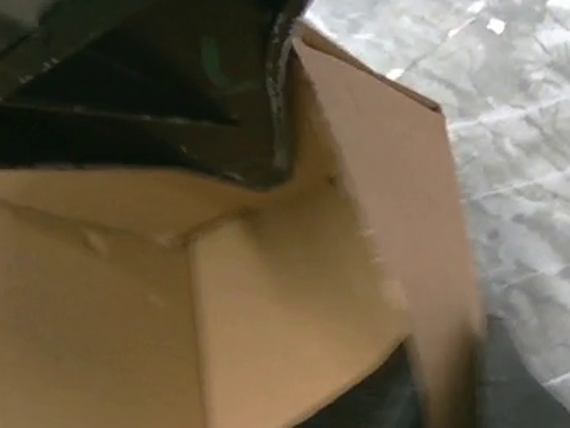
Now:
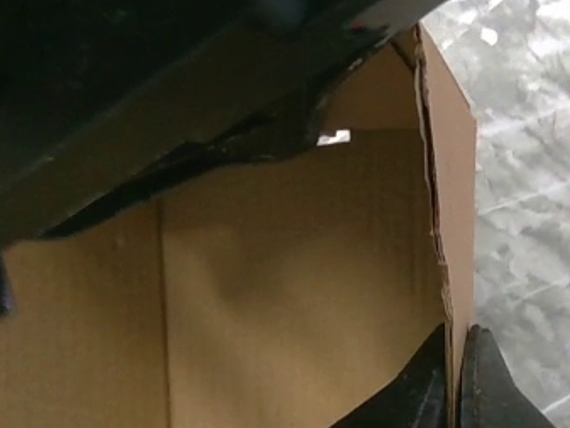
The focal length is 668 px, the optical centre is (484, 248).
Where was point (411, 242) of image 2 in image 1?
hidden
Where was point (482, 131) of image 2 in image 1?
[480, 119]
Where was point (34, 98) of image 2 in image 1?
moved
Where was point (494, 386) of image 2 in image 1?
on the gripper
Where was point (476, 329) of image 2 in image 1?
on the gripper
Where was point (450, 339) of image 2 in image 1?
on the gripper
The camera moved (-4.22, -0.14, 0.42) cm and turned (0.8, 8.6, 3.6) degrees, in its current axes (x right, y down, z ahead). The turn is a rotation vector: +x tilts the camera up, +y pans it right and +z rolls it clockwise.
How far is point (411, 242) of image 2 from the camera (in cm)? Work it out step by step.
Same point in image 1: hidden, so can't triangulate
Estimated depth ~ 22.4 cm
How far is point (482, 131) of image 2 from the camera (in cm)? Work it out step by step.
Same point in image 1: (480, 119)
Lens distortion: small
Without the rotation = (480, 119) rotated by (-0.8, -8.6, -3.6) degrees = (371, 131)
Parallax in x = 371 - 482 = -111 px
Pixels from centre = 371 - 484 = -113 px
Depth = (focal length * move right - pixels from centre * move ahead) / parallax = (668 * (-4.22) - (-113) * 0.42) / (-111) = (-2818.96 - (-47.46)) / (-111) = -2771.5 / (-111) = 25.0 cm
